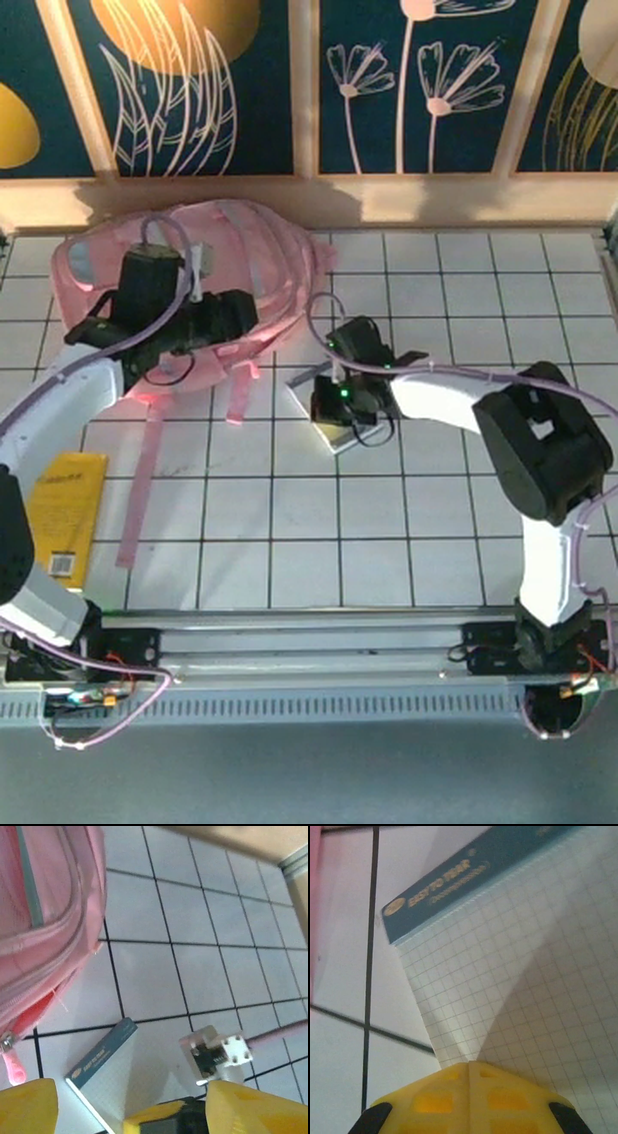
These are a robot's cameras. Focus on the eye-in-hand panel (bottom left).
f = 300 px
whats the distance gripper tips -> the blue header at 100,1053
roughly 8 in
